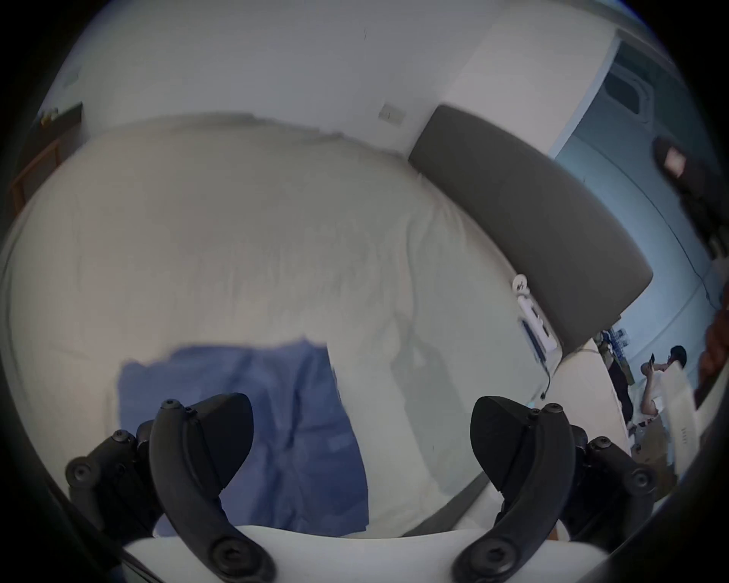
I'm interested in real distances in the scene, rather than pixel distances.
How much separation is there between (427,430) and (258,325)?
0.259m

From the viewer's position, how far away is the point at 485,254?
75.2cm

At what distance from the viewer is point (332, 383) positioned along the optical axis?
23.6 centimetres

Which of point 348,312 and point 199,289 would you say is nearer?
point 199,289

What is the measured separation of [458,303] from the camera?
0.458m

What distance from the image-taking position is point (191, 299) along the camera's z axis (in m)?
0.216

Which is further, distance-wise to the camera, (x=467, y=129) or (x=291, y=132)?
(x=467, y=129)

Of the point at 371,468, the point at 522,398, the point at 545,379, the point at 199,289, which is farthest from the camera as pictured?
the point at 545,379

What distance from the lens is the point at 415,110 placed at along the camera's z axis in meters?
1.063

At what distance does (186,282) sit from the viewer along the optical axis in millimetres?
224

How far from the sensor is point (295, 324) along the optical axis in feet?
0.873

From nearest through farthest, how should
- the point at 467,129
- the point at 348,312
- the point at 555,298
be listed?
1. the point at 348,312
2. the point at 555,298
3. the point at 467,129

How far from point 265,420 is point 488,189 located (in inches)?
46.14

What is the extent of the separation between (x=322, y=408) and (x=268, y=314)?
0.437 feet

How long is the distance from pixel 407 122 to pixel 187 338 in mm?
1591

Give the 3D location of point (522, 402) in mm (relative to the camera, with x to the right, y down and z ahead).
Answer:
(347, 241, 353)

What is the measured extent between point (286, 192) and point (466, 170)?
981mm

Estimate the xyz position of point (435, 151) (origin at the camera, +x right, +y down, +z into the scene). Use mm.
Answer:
(441, -882, 1117)

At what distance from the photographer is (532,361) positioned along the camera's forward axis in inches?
18.06

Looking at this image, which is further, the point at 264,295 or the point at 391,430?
the point at 264,295

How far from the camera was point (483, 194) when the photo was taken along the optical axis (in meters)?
0.897

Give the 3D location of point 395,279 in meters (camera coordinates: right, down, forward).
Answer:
(0.059, -0.024, 0.408)

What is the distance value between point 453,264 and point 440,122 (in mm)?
1137
